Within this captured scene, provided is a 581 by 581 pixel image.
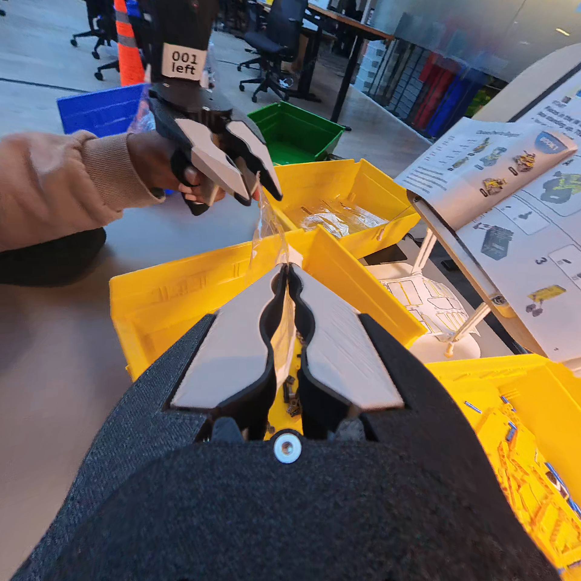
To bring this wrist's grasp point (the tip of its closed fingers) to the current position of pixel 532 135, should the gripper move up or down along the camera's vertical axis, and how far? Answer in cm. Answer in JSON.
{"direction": "up", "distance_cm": 15.6}

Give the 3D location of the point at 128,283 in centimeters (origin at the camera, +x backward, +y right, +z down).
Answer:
(-24.6, -16.4, -0.7)

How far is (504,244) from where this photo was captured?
257mm

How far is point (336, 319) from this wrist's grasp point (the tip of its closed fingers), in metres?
0.068

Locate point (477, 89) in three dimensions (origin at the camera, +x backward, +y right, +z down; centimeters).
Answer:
(-345.7, 265.0, -285.6)

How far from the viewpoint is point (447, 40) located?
3.497 m

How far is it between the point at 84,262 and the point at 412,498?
435mm

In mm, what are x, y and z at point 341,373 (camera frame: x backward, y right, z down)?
(-72, 15, 25)

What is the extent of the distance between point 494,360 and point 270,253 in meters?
0.303

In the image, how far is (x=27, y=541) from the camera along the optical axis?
19.1cm

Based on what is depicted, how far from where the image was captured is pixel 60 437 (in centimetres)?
23.3

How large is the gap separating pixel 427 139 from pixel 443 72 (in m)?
0.894

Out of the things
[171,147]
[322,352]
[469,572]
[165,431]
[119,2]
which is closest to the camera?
[469,572]

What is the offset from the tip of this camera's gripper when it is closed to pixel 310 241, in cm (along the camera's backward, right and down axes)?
(-23.4, 3.2, -6.3)

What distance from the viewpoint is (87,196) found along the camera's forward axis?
0.275 m

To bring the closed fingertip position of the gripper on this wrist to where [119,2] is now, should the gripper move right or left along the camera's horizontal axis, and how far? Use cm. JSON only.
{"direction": "left", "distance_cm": 122.6}

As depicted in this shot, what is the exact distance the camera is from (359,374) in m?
0.072

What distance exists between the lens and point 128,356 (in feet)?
0.801

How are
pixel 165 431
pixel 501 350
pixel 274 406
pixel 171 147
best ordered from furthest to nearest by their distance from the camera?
1. pixel 501 350
2. pixel 274 406
3. pixel 171 147
4. pixel 165 431

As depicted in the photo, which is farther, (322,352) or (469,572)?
(322,352)

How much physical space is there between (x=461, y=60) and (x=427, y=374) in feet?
17.034

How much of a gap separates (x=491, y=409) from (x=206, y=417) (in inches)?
17.67

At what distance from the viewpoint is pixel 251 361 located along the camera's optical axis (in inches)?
2.98

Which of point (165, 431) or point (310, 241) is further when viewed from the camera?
point (310, 241)

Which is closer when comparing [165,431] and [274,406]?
[165,431]

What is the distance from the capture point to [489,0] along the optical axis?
9.820 ft

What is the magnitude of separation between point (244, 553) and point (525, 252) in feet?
1.062
